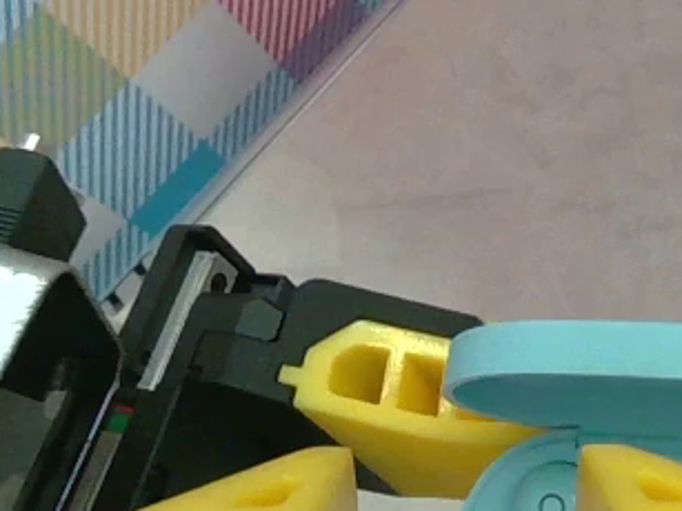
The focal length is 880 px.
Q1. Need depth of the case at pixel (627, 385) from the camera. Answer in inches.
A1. 4.8

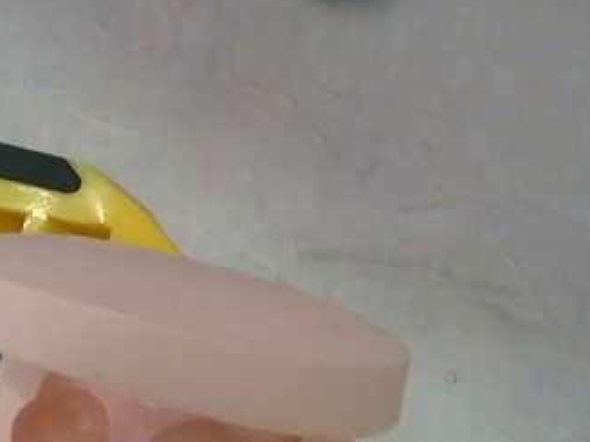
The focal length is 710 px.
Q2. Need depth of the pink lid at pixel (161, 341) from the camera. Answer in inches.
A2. 2.7

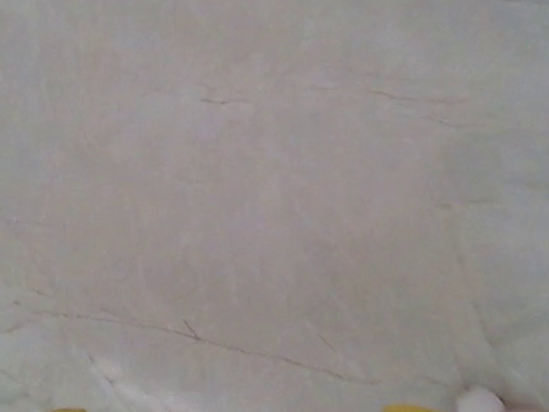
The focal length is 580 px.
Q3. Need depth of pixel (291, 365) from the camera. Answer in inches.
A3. 7.5

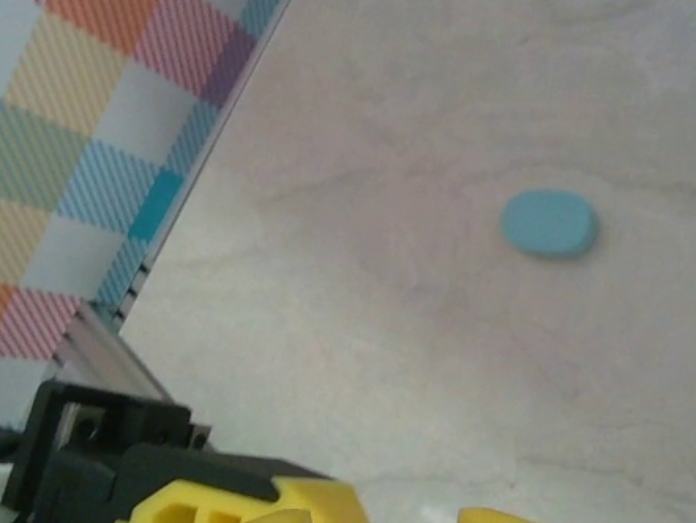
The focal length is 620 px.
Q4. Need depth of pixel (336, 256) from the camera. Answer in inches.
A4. 20.3

